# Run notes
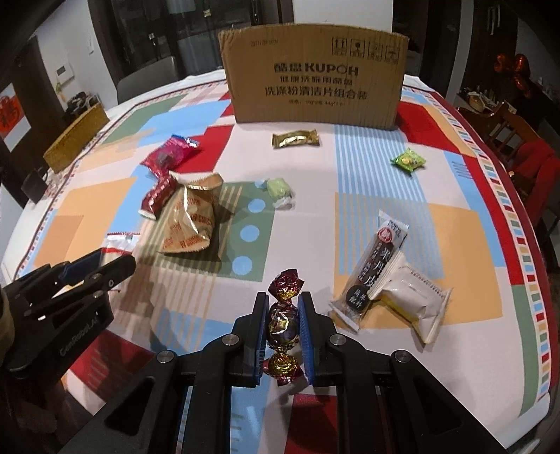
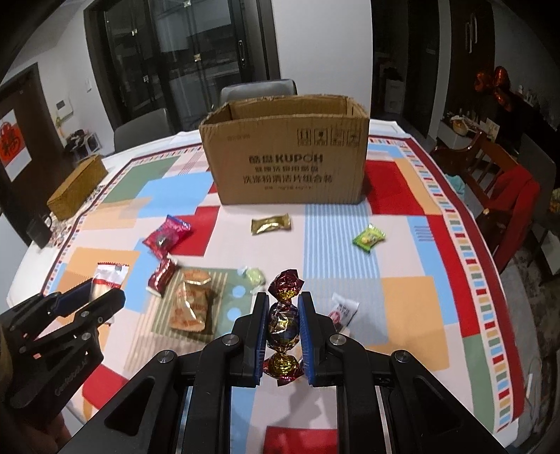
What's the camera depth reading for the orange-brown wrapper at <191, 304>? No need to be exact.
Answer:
22 cm
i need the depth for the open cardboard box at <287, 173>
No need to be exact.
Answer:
31 cm
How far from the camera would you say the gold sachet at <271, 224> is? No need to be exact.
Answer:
32 cm
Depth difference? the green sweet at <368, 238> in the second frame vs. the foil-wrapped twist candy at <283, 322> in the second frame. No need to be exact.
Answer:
18 cm
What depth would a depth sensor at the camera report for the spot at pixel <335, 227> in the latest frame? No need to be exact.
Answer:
32 cm
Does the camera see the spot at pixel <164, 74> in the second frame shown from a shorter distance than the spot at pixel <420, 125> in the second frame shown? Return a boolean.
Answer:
true
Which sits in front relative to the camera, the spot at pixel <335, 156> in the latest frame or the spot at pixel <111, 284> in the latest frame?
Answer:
the spot at pixel <111, 284> in the latest frame
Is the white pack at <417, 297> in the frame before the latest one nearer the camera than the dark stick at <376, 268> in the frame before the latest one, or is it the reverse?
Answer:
the white pack
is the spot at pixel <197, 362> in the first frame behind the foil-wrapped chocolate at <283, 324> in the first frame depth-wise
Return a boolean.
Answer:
false
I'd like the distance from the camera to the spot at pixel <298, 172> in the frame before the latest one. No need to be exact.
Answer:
23 cm
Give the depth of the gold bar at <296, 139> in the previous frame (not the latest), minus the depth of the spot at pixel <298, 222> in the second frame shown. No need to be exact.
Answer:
-7 cm
